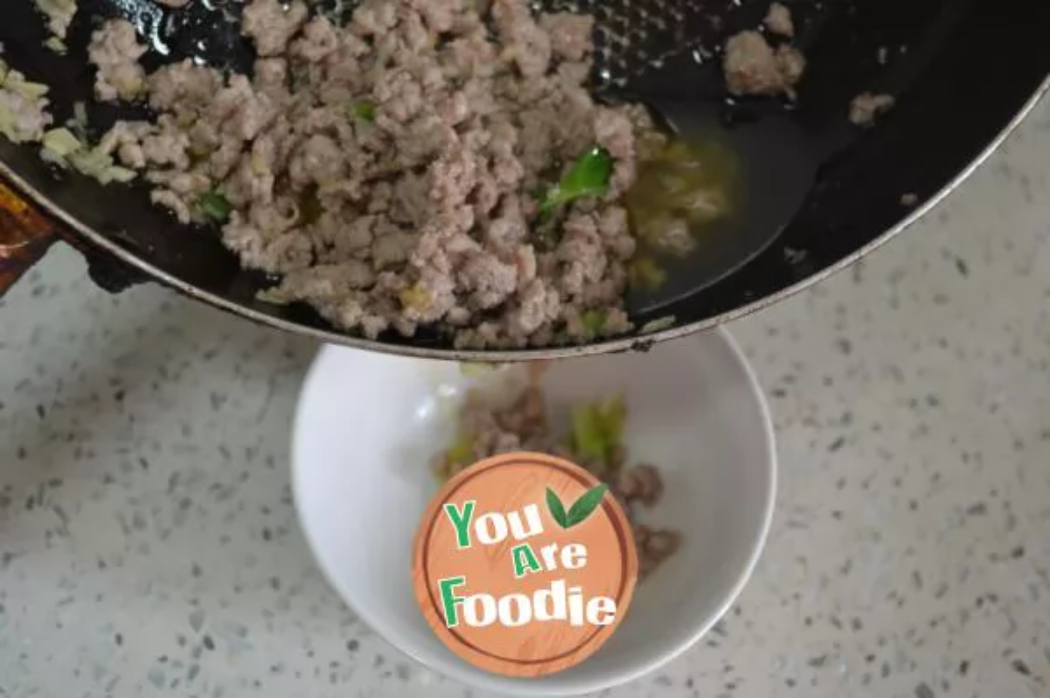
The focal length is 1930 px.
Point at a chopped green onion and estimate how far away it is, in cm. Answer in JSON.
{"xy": [580, 181], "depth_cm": 46.6}
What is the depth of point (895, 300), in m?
0.516
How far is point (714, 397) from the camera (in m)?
0.483
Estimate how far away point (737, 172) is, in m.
0.478
